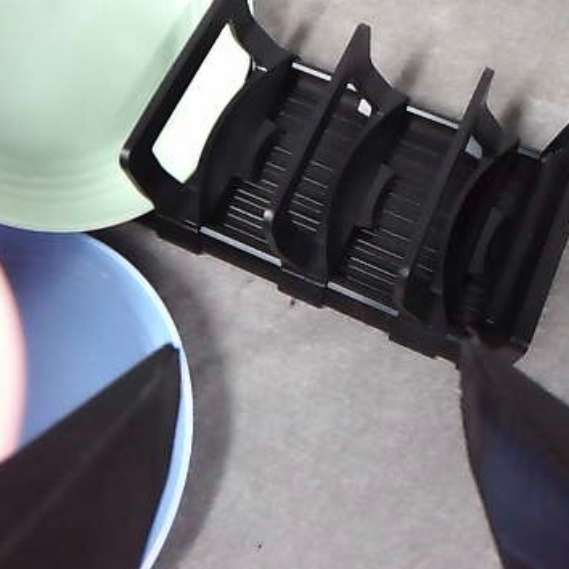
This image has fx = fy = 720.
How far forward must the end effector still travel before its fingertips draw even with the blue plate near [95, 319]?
7.7 in
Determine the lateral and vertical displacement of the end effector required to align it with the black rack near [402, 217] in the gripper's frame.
right: 1.7 in, then down: 2.8 in
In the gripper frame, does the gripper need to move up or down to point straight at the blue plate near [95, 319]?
down
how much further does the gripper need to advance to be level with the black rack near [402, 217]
9.0 in
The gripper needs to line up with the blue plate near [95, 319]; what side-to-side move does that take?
left: 4.2 in
